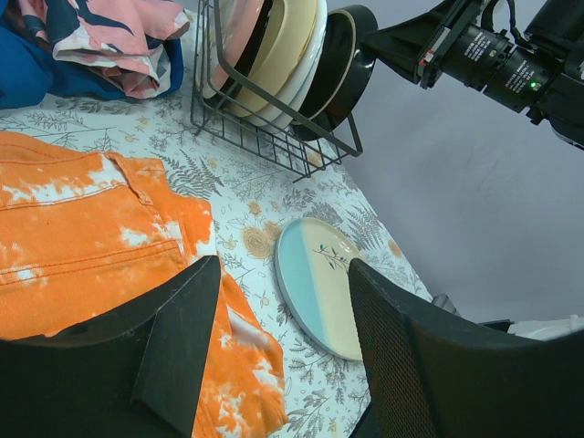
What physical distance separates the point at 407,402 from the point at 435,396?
16 millimetres

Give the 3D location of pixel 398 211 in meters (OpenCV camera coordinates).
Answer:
(0.238, -0.023, 0.750)

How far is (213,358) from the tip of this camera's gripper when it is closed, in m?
0.17

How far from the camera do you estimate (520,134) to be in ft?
2.00

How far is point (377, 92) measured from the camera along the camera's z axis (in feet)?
2.40

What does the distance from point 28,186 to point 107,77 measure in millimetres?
185

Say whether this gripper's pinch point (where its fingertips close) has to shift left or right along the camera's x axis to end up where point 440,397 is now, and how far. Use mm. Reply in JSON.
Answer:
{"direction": "right", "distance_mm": 28}

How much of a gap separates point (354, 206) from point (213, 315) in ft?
1.88

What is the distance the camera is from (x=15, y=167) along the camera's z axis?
255 millimetres

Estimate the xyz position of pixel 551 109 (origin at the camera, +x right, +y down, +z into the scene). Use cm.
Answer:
(26.9, -11.3, 35.6)

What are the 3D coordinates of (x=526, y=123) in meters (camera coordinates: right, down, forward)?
(0.411, -0.168, 0.601)

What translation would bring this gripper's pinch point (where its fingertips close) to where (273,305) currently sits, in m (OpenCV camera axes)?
(-0.012, 0.076, 0.257)

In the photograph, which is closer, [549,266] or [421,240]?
[549,266]

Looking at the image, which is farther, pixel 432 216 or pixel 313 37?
pixel 432 216

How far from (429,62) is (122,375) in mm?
432

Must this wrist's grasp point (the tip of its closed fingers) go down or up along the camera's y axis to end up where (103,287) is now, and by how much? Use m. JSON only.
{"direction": "down", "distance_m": 0.029}

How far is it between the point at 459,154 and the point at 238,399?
59.4 centimetres

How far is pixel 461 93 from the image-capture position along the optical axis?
647mm

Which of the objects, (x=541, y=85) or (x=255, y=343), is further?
(x=541, y=85)

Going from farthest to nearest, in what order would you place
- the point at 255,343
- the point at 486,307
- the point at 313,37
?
1. the point at 486,307
2. the point at 313,37
3. the point at 255,343

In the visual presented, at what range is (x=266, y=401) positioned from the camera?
0.29 meters

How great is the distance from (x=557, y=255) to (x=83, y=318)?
711 mm

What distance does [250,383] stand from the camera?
29.3 centimetres

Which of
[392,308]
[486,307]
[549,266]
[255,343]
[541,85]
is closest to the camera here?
[392,308]

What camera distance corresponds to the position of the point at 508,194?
2.082ft

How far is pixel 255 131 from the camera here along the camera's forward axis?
583mm

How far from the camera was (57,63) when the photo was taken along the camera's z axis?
324 mm
